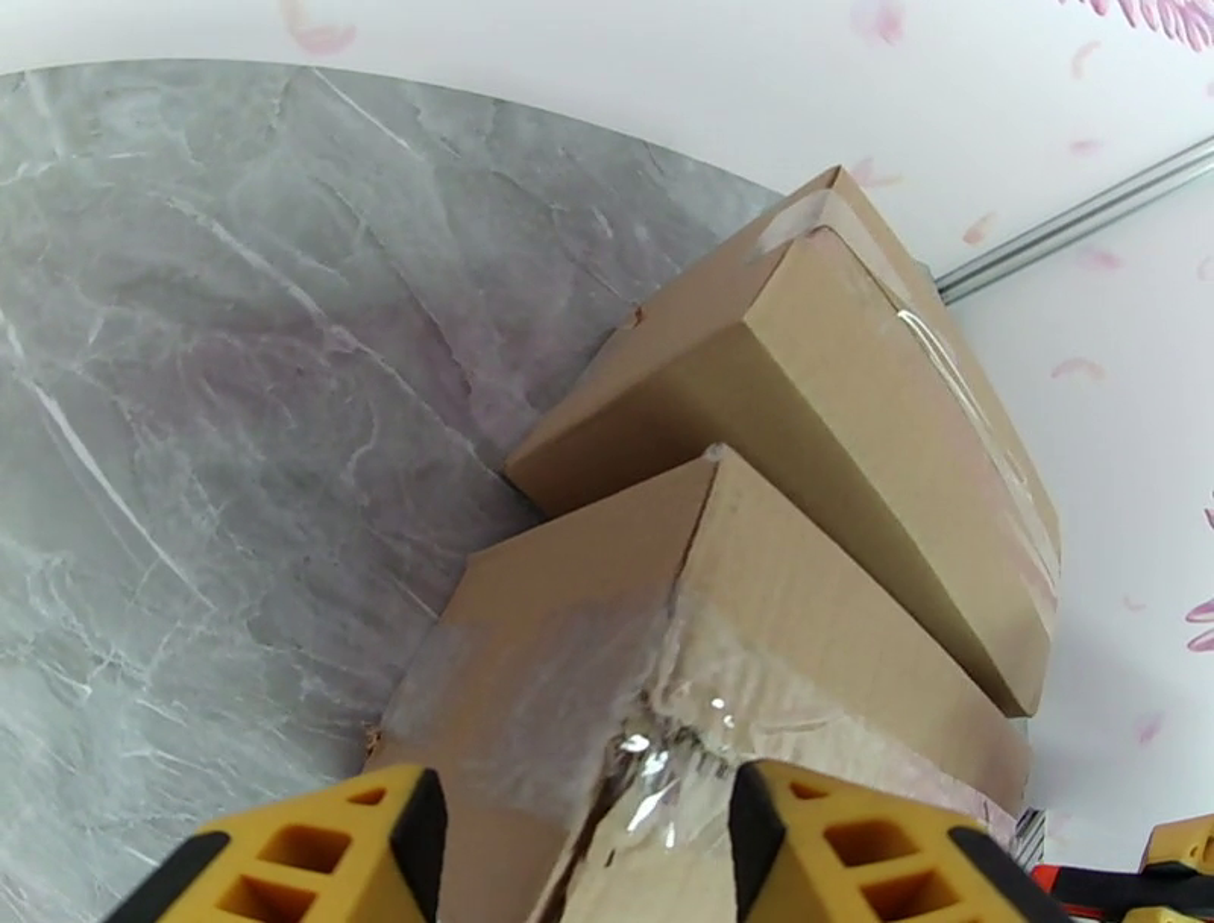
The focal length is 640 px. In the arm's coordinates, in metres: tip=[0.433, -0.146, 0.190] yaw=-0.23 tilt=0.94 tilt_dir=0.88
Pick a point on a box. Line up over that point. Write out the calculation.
Box: pixel (806, 348)
Going straight down, the gripper lands at: (362, 715)
Error right in the image ~ 0.080 m
Error up in the image ~ 0.109 m
Image right, in the arm's axes = (cos(yaw), sin(yaw)) = (cos(-0.23), sin(-0.23)) = (0.974, -0.228)
Image up, in the arm's axes = (-sin(yaw), cos(yaw)) = (0.228, 0.974)
Move = error right * image right + error up * image up = 0.080 * (0.974, -0.228) + 0.109 * (0.228, 0.974) = (0.103, 0.088) m
Target = tip + move = (0.433, -0.146) + (0.103, 0.088) = (0.536, -0.058) m
Length of the move = sqrt(0.103**2 + 0.088**2) = 0.135 m
Lined up before moving (within 0.02 m)? 0.135 >= 0.02, so no
